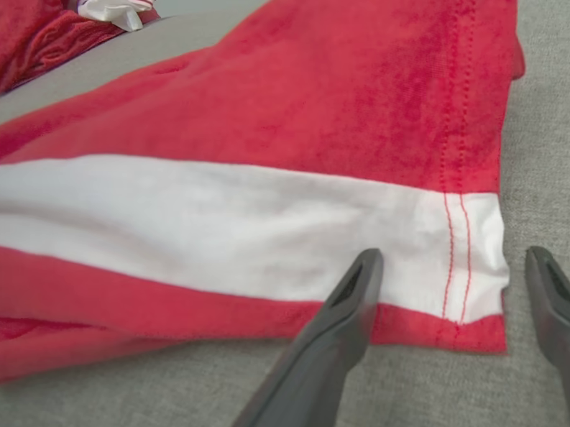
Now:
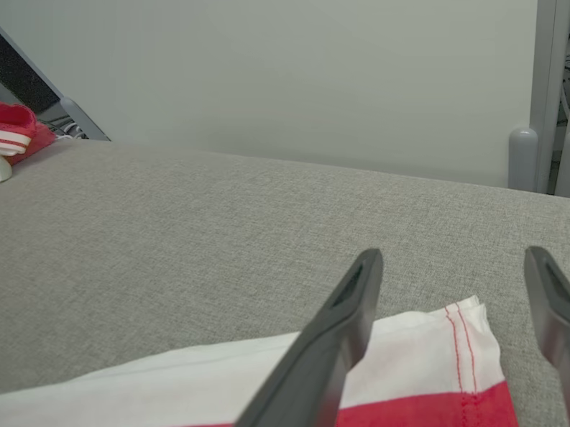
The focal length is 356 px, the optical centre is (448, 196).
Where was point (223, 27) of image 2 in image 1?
out of view
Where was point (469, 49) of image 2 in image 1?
out of view
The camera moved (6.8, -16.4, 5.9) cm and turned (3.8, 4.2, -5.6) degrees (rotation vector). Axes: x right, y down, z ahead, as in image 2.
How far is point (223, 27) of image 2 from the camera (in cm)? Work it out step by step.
Match in image 1: out of view, so can't triangulate
Estimated depth ≈ 44.4 cm
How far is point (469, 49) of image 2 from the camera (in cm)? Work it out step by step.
Match in image 1: out of view, so can't triangulate
Estimated depth ≈ 37.8 cm
